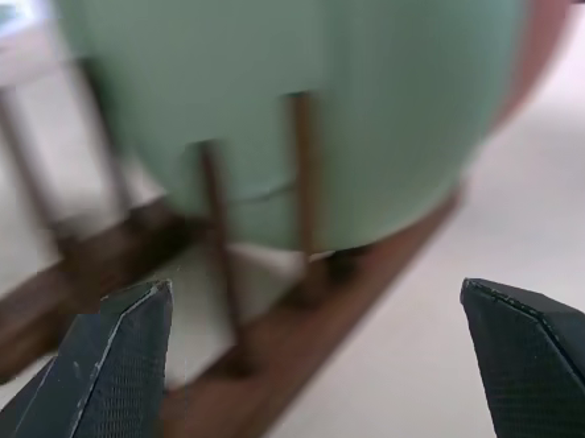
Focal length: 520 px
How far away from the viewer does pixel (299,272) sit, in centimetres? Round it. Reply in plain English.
Seen from the camera, pixel (299,272) lies at a depth of 18 cm.
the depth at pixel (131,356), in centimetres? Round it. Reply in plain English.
The distance between the lens and pixel (131,356) is 8 cm.
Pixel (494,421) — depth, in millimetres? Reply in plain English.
The distance between the lens and pixel (494,421) is 93 mm.
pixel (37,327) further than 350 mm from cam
No.
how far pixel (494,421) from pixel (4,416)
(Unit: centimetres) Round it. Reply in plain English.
Pixel (494,421) and pixel (4,416) are 8 cm apart.
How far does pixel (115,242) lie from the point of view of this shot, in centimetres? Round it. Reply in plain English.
The camera sees pixel (115,242) at a depth of 23 cm.
